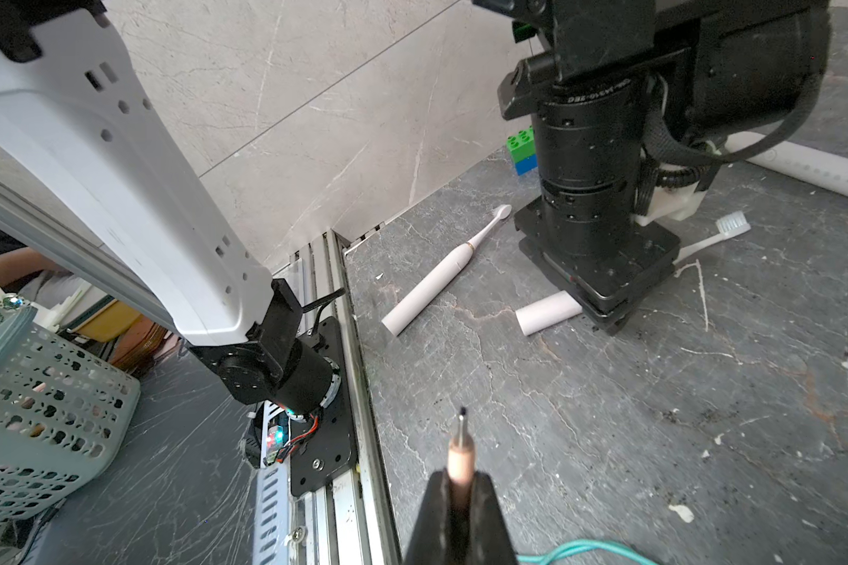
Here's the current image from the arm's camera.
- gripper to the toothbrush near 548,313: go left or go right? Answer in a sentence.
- Aligning the TCP with the toothbrush near 548,313 requires a shift to the right.
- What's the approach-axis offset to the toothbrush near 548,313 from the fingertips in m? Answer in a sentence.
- Looking down the gripper's axis, the fingertips are behind the toothbrush near 548,313 by 0.219 metres.
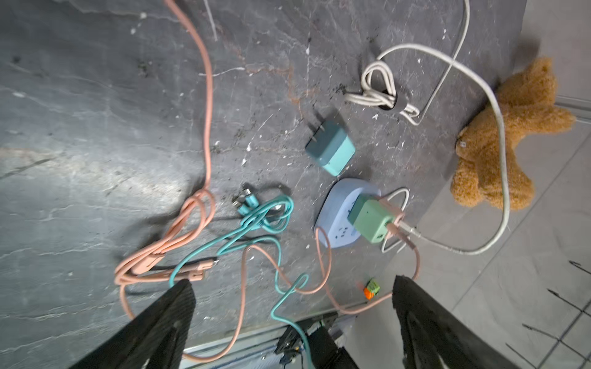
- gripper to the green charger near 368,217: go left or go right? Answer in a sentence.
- Aligning the TCP with the green charger near 368,217 requires a shift to the right.
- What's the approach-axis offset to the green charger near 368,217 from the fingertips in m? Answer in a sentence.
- Looking down the gripper's axis, the fingertips are behind the green charger near 368,217 by 0.148 metres.
